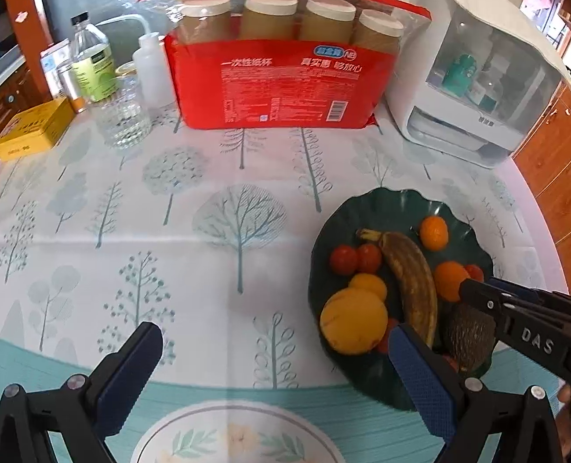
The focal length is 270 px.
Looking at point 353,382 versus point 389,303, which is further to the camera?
point 389,303

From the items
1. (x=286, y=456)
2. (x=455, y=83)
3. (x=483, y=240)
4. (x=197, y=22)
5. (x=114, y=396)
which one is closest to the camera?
(x=114, y=396)

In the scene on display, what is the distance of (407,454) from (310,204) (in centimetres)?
29.3

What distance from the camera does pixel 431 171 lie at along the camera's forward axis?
36.8 centimetres

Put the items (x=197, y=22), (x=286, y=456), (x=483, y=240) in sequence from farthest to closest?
1. (x=483, y=240)
2. (x=197, y=22)
3. (x=286, y=456)

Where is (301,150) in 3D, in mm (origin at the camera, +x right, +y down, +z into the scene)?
(22, -109, 350)

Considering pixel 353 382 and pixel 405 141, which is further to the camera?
pixel 405 141

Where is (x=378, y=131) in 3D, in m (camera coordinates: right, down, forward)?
(0.151, -0.162, 0.398)

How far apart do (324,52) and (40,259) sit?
41.9 cm

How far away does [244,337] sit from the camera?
8.87 inches

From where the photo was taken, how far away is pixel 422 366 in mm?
78

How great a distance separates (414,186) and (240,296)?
27.3 centimetres

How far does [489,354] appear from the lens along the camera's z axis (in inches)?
7.50

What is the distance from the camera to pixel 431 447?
0.179m

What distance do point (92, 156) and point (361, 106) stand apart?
39.8 cm

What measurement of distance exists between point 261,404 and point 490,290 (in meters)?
0.200

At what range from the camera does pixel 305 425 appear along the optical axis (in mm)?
190

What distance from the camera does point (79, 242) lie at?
24.8 cm

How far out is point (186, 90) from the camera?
0.285m

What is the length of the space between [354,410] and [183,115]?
1.346ft

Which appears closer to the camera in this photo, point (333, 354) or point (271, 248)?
point (333, 354)

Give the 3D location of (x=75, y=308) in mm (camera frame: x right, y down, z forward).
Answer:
(-219, 78, 211)

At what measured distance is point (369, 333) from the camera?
0.610 feet
